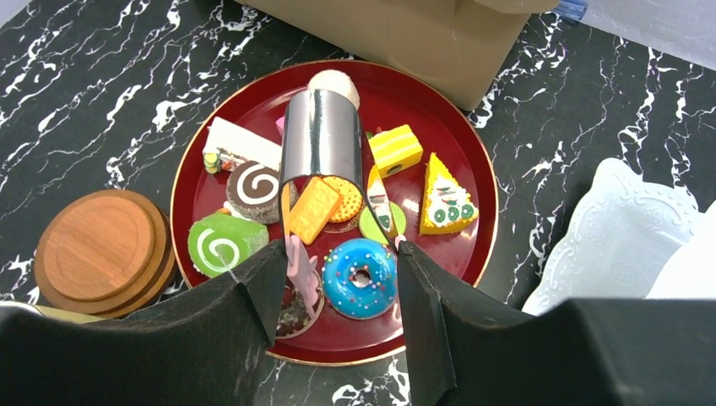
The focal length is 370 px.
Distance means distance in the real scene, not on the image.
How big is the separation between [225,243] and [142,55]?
0.288 meters

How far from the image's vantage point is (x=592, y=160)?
377 millimetres

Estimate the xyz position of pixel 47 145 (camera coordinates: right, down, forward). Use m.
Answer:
(-0.333, -0.066, 0.387)

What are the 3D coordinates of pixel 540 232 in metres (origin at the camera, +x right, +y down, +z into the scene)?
(0.175, 0.024, 0.350)

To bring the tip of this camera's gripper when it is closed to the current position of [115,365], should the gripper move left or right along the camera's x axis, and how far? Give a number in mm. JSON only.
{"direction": "left", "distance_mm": 24}

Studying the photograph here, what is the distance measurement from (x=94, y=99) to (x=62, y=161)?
0.079 m

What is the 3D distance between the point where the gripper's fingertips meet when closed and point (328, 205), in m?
0.182

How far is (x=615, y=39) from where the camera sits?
433 millimetres

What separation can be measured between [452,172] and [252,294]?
305 mm

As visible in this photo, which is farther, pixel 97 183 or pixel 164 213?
pixel 97 183

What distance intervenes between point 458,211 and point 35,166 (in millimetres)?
430

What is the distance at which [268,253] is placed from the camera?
0.126 m

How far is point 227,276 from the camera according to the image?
10.3 centimetres

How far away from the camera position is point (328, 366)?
28.6 cm

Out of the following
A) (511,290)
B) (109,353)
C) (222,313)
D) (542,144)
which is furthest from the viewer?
(542,144)

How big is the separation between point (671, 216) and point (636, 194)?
3.6 centimetres

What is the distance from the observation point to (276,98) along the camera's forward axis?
0.399 m

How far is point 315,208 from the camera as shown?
333mm

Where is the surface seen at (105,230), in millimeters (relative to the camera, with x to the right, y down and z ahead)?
(-216, 20, 310)

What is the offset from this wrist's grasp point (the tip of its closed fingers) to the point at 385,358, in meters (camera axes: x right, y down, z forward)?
(0.031, 0.112, 0.163)

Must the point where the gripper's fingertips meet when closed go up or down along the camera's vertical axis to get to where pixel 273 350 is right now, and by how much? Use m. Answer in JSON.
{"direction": "down", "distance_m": 0.097}

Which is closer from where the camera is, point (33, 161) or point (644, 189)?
point (644, 189)

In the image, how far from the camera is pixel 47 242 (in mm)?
306

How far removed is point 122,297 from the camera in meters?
0.297

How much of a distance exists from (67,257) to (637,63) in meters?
0.617

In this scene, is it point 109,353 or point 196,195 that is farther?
point 196,195

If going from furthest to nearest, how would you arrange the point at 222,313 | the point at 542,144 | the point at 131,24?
1. the point at 131,24
2. the point at 542,144
3. the point at 222,313
